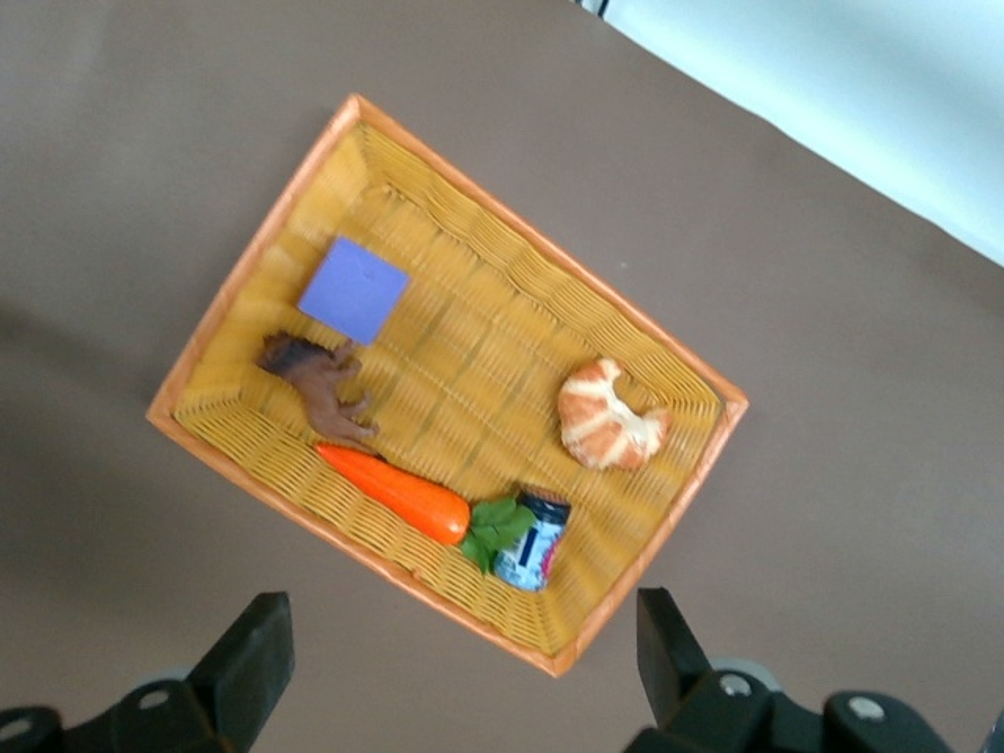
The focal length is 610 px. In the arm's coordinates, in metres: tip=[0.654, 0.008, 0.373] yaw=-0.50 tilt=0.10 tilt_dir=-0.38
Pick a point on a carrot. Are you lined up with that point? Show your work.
Carrot: at (427, 505)
Going straight down, the gripper lands at: (445, 404)
Offset right in the image ≈ -0.017 m
Offset up in the image ≈ -0.079 m
Image right, in the arm's axes = (cos(yaw), sin(yaw)) = (cos(-0.50), sin(-0.50)) = (0.878, -0.479)
Image up, in the arm's axes = (-sin(yaw), cos(yaw)) = (0.479, 0.878)
Move = offset right × image right + offset up × image up = -0.017 × (0.878, -0.479) + (-0.079) × (0.479, 0.878) = (-0.053, -0.061) m
Target = tip + move = (0.654, 0.008) + (-0.053, -0.061) = (0.601, -0.053) m
Distance to move = √((-0.053)² + (-0.061)²) = 0.081 m
Lined up (within 0.02 m)? 0.081 ≥ 0.02, so no
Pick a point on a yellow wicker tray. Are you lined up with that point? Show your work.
Yellow wicker tray: at (499, 314)
Going straight down, the gripper lands at: (445, 404)
Offset right in the image ≈ 0.048 m
Offset up in the image ≈ 0.077 m
Image right, in the arm's axes = (cos(yaw), sin(yaw)) = (cos(-0.50), sin(-0.50)) = (0.878, -0.479)
Image up, in the arm's axes = (-sin(yaw), cos(yaw)) = (0.479, 0.878)
Move = offset right × image right + offset up × image up = 0.048 × (0.878, -0.479) + 0.077 × (0.479, 0.878) = (0.079, 0.045) m
Target = tip + move = (0.654, 0.008) + (0.079, 0.045) = (0.733, 0.053) m
Distance to move = √(0.079² + 0.045²) = 0.091 m
Lined up (within 0.02 m)? 0.091 ≥ 0.02, so no
